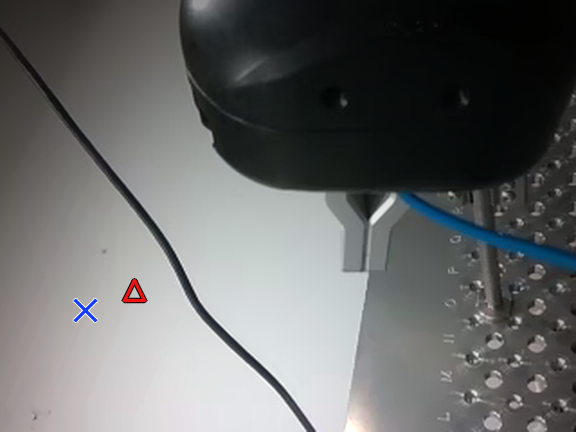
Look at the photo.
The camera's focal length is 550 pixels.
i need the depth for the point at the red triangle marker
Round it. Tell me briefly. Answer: 1.3 metres or so.
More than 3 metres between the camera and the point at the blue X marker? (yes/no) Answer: No
